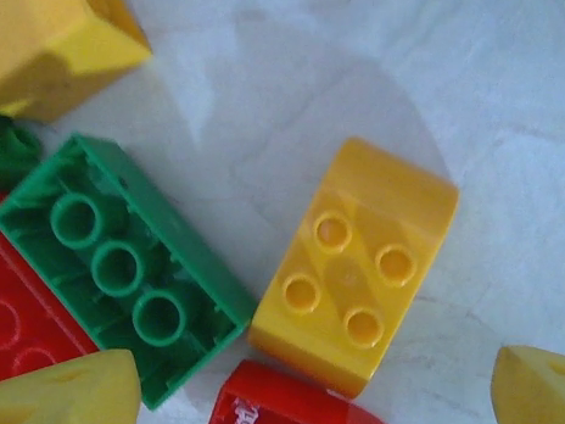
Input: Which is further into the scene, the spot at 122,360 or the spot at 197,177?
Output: spot at 197,177
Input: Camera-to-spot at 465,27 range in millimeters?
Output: 123
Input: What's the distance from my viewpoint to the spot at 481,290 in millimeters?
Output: 125
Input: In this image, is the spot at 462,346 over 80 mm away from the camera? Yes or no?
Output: yes
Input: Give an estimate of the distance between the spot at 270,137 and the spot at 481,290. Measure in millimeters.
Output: 70
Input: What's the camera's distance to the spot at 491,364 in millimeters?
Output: 125
